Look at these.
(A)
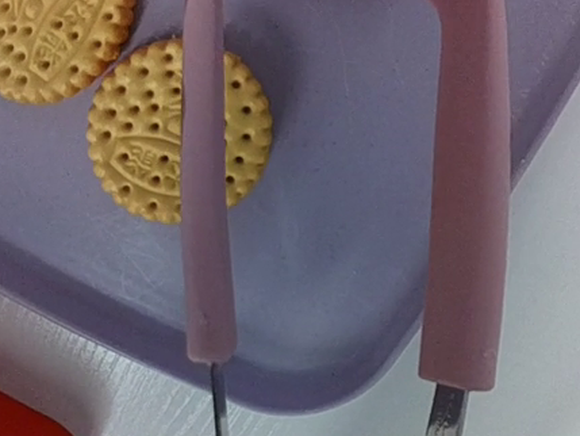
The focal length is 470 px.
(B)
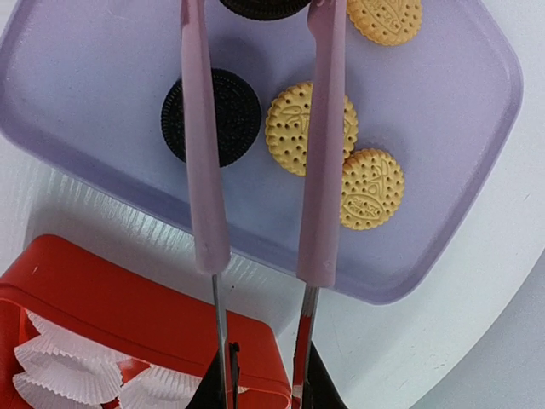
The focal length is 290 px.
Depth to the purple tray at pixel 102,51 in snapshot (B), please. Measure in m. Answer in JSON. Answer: {"estimate_m": 0.112}
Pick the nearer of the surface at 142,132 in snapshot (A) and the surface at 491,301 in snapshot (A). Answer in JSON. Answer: {"estimate": "surface at 491,301 in snapshot (A)"}
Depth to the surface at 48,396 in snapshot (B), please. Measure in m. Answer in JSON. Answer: {"estimate_m": 0.173}
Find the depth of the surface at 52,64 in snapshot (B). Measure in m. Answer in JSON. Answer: {"estimate_m": 0.107}
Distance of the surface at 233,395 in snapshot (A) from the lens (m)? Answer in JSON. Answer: {"estimate_m": 0.135}
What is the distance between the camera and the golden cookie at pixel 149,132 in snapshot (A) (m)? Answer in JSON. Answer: {"estimate_m": 0.112}
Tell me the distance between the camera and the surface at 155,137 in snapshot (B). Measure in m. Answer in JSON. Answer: {"estimate_m": 0.134}
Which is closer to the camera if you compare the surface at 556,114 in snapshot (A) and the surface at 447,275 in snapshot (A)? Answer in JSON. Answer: {"estimate": "surface at 447,275 in snapshot (A)"}
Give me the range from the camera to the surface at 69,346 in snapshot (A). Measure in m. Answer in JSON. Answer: {"estimate_m": 0.139}
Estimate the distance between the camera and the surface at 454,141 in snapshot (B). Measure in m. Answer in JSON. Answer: {"estimate_m": 0.169}
